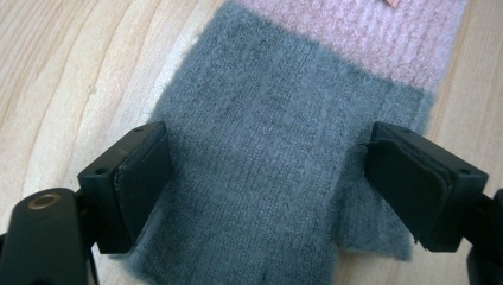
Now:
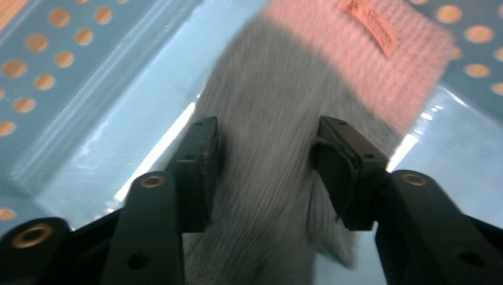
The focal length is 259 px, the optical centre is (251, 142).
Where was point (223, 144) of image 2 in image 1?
moved
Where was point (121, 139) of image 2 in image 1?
out of view
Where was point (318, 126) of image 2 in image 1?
moved
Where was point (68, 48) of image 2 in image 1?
out of view
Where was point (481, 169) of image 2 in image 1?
out of view
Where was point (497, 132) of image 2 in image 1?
out of view
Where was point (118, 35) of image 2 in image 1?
out of view
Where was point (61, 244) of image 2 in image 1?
on the gripper
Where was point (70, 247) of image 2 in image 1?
on the gripper
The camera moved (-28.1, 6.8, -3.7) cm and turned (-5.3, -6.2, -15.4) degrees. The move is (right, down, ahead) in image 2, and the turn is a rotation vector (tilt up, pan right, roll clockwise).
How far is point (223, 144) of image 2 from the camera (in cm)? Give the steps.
Match in image 1: it moved, so can't triangulate
Depth by eye ≈ 12.5 cm
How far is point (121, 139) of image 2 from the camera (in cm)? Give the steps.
Match in image 1: out of view, so can't triangulate
Depth by eye ≈ 14.8 cm
